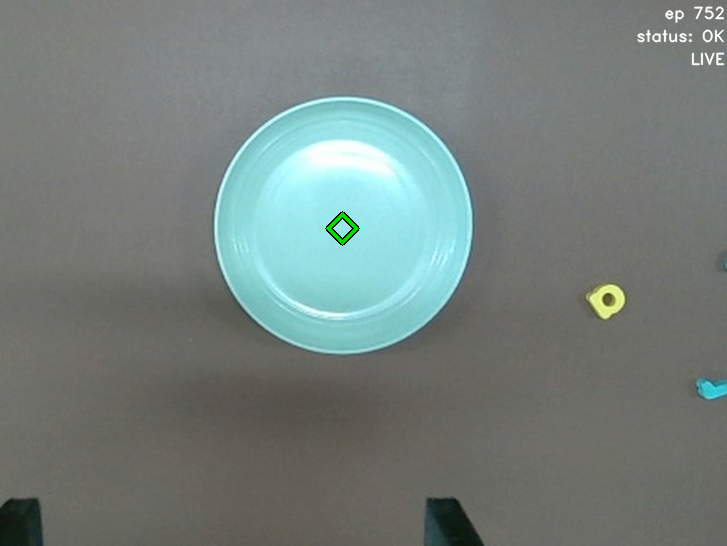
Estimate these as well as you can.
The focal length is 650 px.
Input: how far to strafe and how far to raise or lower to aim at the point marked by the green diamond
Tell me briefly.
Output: Translate 0.062 meters to the right and 0.061 meters up.
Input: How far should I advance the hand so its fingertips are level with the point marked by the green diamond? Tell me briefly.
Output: Looks like 0.359 meters.
